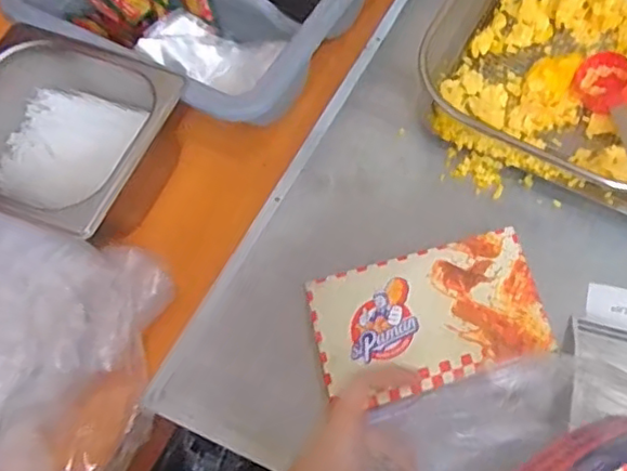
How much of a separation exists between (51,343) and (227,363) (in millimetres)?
134

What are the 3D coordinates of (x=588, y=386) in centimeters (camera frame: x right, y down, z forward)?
(20.8, 11.5, 46.6)

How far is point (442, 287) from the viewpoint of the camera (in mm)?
511

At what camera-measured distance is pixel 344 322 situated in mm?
520

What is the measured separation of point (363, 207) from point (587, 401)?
0.271 meters

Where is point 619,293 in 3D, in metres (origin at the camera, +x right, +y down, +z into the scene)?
(0.271, 0.053, 0.536)

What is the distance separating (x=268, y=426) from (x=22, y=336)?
20.6 cm

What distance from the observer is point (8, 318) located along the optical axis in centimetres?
60.6

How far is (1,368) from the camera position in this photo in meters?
0.596

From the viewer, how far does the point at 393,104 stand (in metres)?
0.649

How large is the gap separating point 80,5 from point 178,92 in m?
0.192

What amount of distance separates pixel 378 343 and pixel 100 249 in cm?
25.9

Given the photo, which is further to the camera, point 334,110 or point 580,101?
point 334,110

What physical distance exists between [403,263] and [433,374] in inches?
3.60

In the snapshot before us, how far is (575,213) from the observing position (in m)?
0.570

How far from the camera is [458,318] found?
19.70 inches

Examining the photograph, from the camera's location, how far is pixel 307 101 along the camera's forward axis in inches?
27.21

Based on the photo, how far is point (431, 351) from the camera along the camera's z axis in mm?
497

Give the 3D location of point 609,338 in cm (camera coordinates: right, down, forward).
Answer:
(24.4, 8.6, 50.3)
